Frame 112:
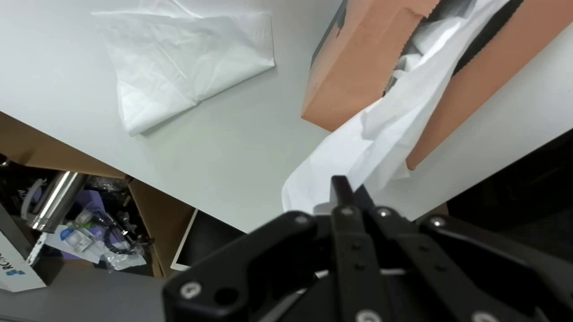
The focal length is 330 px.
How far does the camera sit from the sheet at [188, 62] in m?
0.385m
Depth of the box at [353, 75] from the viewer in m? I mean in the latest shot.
0.240m
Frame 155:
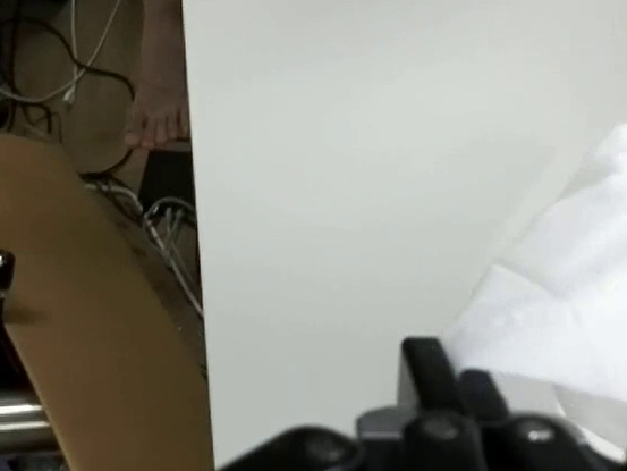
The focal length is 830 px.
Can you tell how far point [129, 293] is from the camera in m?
1.210m
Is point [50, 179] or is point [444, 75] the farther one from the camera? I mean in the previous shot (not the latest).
point [50, 179]
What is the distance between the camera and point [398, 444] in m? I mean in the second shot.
0.126m
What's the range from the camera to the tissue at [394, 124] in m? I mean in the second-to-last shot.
0.178m
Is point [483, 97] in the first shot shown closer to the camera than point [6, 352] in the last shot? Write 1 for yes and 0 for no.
1
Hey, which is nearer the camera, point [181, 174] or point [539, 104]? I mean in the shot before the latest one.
point [539, 104]
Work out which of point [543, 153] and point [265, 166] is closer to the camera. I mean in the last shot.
point [543, 153]
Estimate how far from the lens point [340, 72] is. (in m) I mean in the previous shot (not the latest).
0.240m
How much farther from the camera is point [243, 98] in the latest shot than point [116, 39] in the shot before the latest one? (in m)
0.124m
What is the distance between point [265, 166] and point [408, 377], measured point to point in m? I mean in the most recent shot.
0.338m
